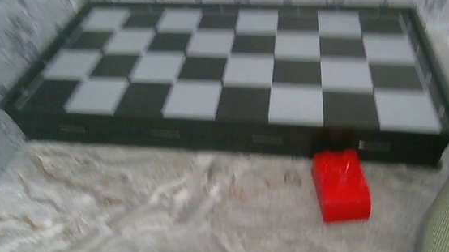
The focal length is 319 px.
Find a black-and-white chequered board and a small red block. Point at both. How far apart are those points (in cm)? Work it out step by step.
Black-and-white chequered board: pixel (238, 68), depth ≈ 27.0 cm
Small red block: pixel (343, 185), depth ≈ 22.2 cm
Offset in the image plane ≈ 12.2 cm
Depth offset = 27.0 - 22.2 = 4.8 cm
Total distance = √(offset in the image plane² + depth offset²) = √(12.2² + 4.8²) = 13.1 cm
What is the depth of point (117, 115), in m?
0.243
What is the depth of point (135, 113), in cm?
24.2
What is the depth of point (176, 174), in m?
0.256
